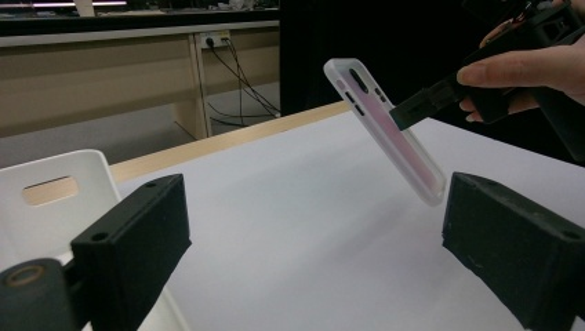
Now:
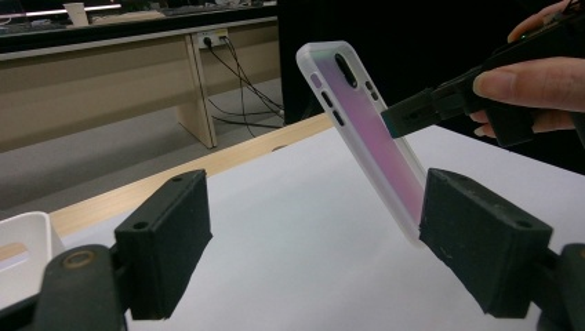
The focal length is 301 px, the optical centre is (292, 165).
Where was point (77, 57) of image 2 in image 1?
[82, 48]
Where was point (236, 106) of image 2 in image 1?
[233, 109]
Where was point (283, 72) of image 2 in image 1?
[282, 76]
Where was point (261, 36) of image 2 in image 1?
[262, 41]
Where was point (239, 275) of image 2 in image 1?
[257, 224]
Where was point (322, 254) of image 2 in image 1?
[330, 211]
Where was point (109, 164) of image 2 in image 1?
hidden
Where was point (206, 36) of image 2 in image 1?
[208, 37]
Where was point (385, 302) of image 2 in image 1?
[387, 247]
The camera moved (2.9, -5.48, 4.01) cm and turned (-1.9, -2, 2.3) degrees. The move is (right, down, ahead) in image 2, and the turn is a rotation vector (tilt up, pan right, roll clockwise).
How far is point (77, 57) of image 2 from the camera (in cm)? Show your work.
In image 1: (82, 48)
Lens distortion: small
With the camera's turn undone = (82, 48) rotated by (1.9, 2, -2.3) degrees = (90, 48)
Parallax in x = 90 - 77 = 13 px
Pixels from centre = 90 - 292 = -202 px
Depth = (focal length * move right - pixels from centre * move ahead) / parallax = (301 * 2.9 - (-202) * 4.01) / 13 = (872.9 - (-810.02)) / 13 = 1682.92 / 13 = 129.5 cm
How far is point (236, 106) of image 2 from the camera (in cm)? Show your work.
In image 1: (233, 109)
Lens distortion: small
With the camera's turn undone = (233, 109) rotated by (1.9, 2, -2.3) degrees = (241, 101)
Parallax in x = 241 - 236 = 5 px, too small to triangulate
Depth by eye ≈ 234.7 cm
